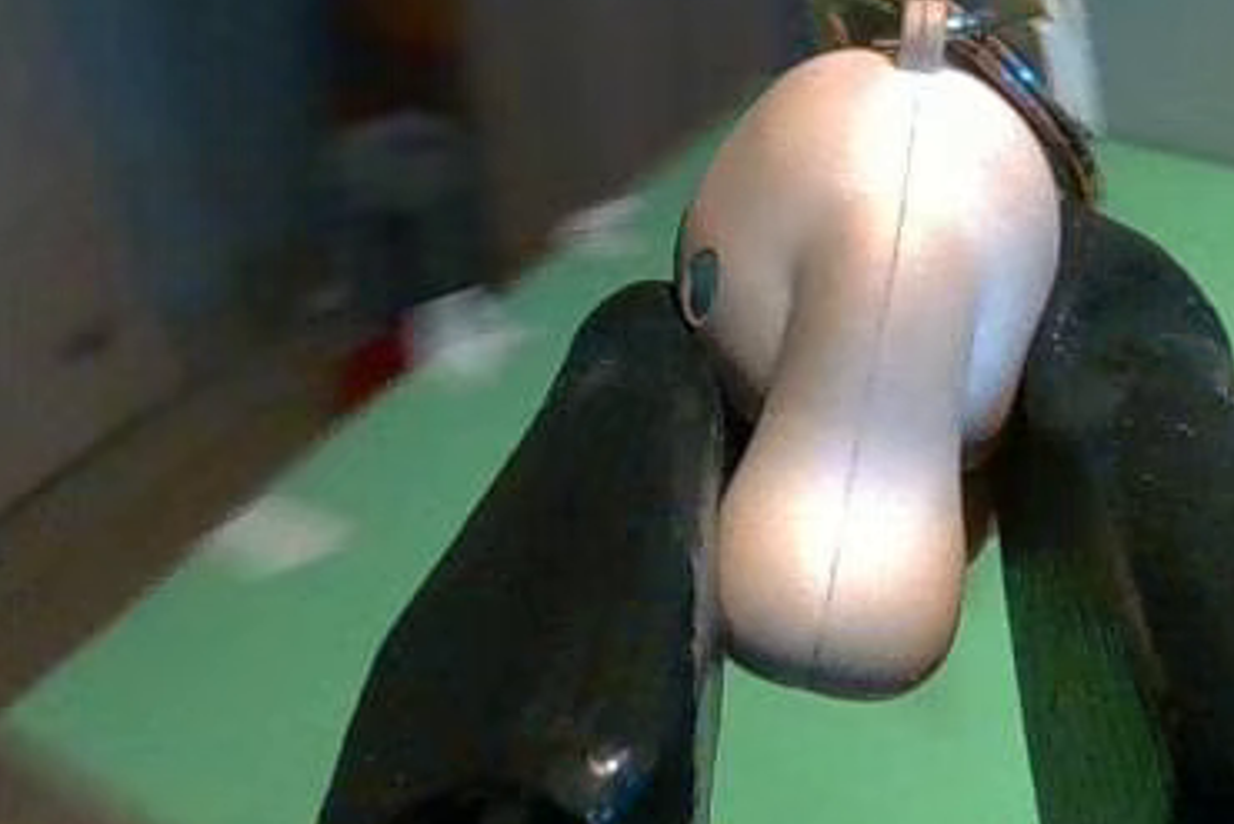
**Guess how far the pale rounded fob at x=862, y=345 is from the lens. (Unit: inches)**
3.0 inches

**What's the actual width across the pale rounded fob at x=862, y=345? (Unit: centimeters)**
1.8 centimeters

